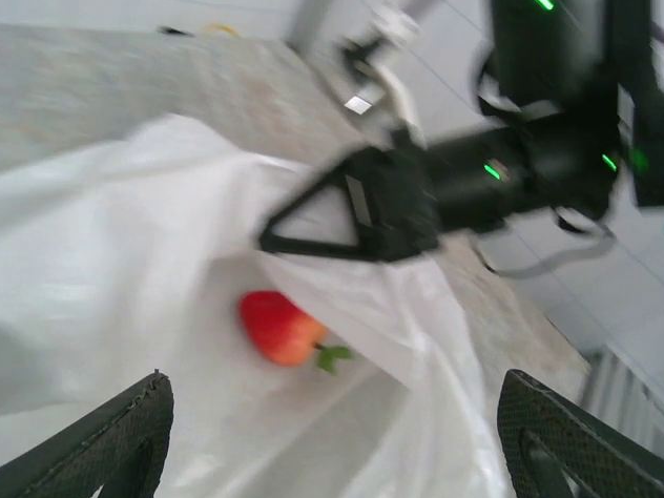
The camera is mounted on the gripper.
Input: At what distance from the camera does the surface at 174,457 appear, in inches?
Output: About 10.4 inches from the camera.
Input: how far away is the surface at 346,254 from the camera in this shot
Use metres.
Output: I'd say 0.236 metres.
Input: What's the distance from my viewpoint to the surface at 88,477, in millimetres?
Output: It's about 64 millimetres away.
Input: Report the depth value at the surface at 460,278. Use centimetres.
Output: Depth: 53.8 centimetres.
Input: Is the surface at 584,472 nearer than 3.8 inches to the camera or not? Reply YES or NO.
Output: YES
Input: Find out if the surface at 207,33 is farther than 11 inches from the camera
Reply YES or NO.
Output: YES
